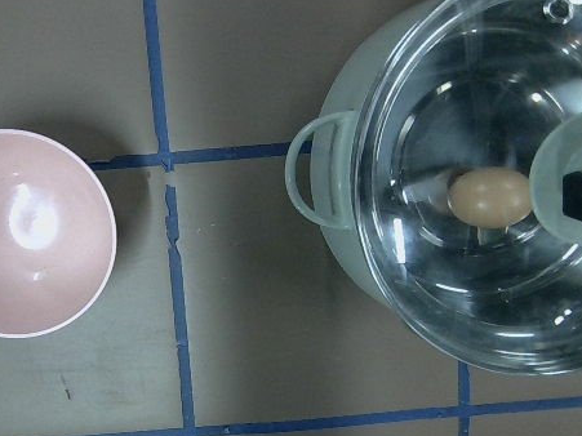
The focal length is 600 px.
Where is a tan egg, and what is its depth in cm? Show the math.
Pixel: (489, 198)
Endpoints: (489, 168), (489, 227)
Apparent size = 227 - 168 = 59 px
Actual size ≈ 4.0 cm
Distance = focal length * actual size / apparent size = 600 * 4.0 / 59 = 40.7 cm
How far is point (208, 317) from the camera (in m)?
0.504
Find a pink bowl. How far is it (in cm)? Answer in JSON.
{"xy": [10, 227], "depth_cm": 48.1}
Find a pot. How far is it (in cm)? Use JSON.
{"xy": [454, 121], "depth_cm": 43.2}
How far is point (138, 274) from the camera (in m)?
0.497
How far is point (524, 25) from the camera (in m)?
0.388
